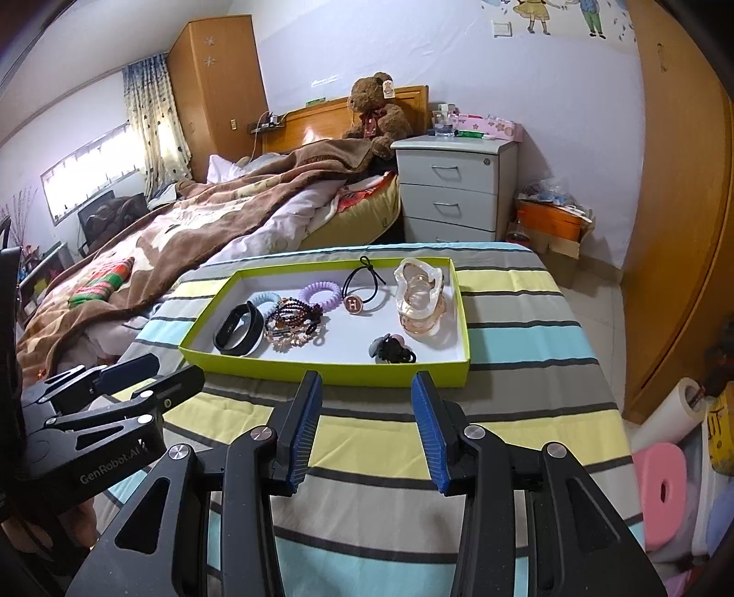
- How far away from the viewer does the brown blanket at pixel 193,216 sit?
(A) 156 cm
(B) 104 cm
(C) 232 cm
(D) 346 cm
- (B)
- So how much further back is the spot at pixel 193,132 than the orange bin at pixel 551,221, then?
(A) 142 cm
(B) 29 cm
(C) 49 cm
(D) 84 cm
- (D)
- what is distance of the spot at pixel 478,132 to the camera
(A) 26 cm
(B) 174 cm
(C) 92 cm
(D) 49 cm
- (C)
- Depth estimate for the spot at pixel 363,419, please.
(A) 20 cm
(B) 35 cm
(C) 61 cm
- (A)
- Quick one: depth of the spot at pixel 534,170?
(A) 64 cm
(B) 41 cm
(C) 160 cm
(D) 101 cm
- (D)
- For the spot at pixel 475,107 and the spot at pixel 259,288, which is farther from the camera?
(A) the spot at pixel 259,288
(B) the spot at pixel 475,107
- (B)
